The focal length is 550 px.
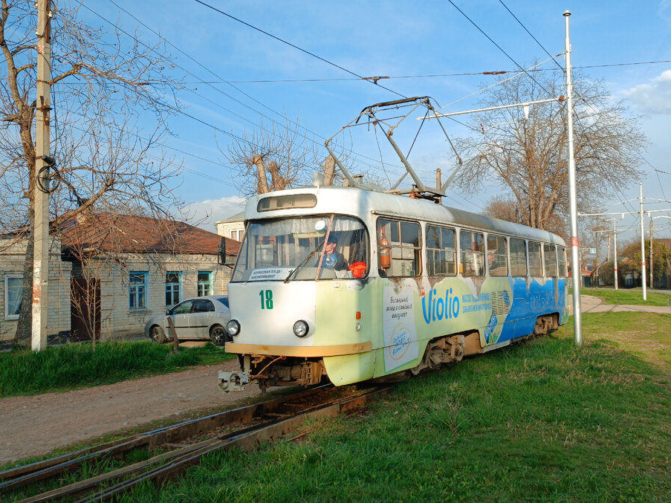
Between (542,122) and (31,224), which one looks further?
(542,122)

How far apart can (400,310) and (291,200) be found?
7.12 feet

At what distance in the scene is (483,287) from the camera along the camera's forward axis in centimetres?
1036

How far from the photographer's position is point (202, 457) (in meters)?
5.41

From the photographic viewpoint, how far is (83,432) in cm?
742

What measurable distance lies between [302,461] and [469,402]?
9.93 ft

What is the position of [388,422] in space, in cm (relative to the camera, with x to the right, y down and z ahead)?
(63, 203, 657)

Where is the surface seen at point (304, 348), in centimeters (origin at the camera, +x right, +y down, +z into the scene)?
(-38, 121, 695)

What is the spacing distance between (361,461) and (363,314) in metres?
2.33

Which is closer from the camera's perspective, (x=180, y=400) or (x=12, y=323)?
(x=180, y=400)

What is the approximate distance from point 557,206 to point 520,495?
954 inches

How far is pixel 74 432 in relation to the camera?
24.5 feet

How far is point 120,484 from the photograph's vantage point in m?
4.78

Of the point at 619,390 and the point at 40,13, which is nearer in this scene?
the point at 619,390

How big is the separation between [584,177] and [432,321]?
1915 cm

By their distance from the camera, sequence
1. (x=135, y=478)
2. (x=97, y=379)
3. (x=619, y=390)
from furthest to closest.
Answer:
(x=97, y=379) → (x=619, y=390) → (x=135, y=478)

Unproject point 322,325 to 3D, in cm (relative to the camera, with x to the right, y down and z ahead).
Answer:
(-16, 92, 697)

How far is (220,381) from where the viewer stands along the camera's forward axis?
7.52 m

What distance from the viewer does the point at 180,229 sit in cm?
1708

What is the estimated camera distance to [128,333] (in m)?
20.9

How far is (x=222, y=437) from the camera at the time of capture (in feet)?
20.6

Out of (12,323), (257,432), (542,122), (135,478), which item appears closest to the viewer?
(135,478)

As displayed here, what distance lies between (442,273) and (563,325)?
31.2 feet
